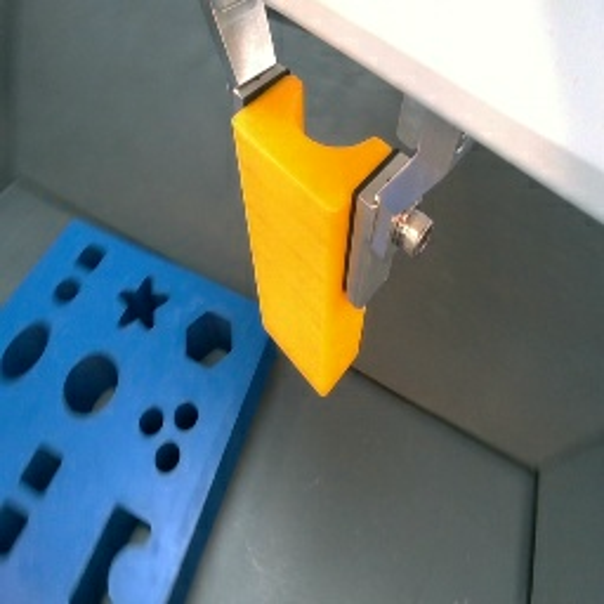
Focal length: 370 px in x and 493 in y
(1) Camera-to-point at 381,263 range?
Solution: Around 12.3 centimeters.
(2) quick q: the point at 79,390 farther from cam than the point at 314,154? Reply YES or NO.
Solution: YES.
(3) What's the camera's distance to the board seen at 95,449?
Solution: Around 27.2 centimeters.
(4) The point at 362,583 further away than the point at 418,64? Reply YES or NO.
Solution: YES.
